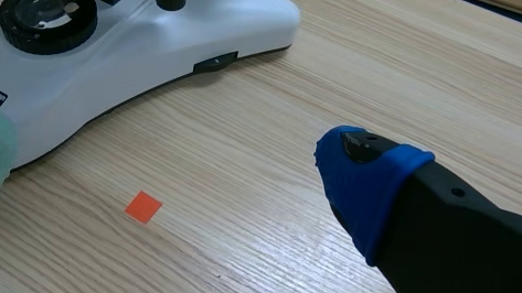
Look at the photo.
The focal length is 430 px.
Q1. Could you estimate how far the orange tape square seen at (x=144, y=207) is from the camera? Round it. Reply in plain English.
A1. Around 0.31 m.

